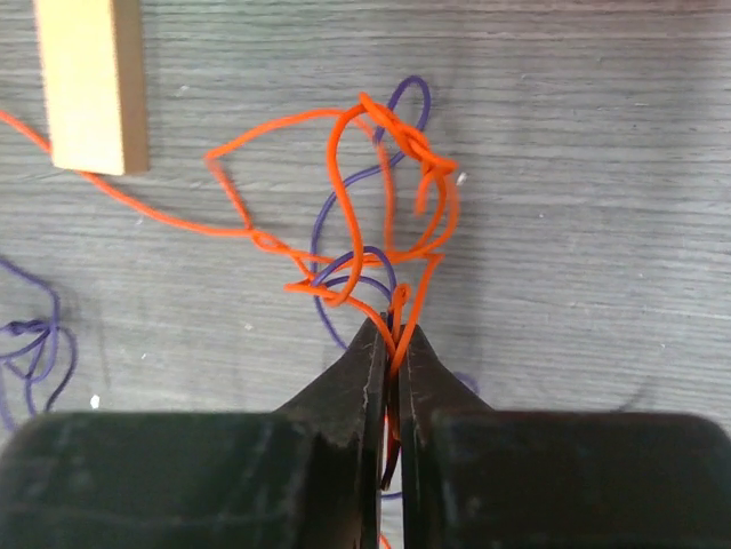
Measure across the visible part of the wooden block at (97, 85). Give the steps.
Actual size ≈ 2.9 cm
Opposite edges: (45, 90), (144, 81)
Size in the image = √((144 - 45)² + (90 - 81)²) = 99 px
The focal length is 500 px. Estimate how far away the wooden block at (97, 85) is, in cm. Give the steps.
Distance = focal length · actual size / size in the image = 500 · 2.9 / 99 = 14.6 cm
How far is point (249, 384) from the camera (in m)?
0.18
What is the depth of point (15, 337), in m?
0.20
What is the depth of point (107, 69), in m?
0.15
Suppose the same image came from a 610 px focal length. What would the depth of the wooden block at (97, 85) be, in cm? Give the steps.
Distance = focal length · actual size / size in the image = 610 · 2.9 / 99 = 17.9 cm
